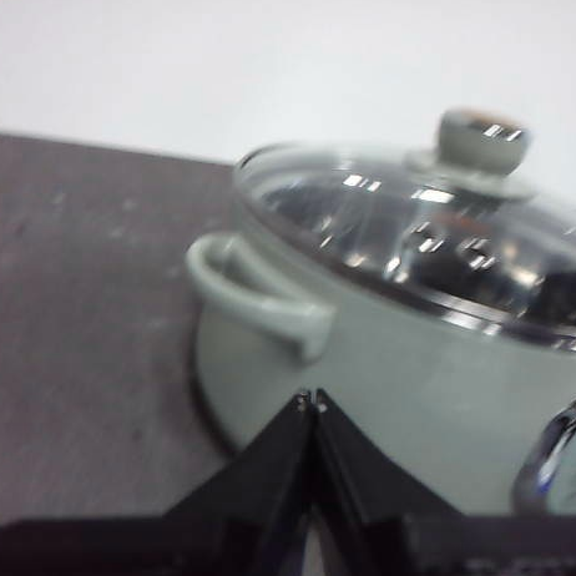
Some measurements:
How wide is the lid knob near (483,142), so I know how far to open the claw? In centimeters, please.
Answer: 3.0 cm
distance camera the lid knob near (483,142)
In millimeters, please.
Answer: 270 mm
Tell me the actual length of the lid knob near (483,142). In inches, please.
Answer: 1.7 in
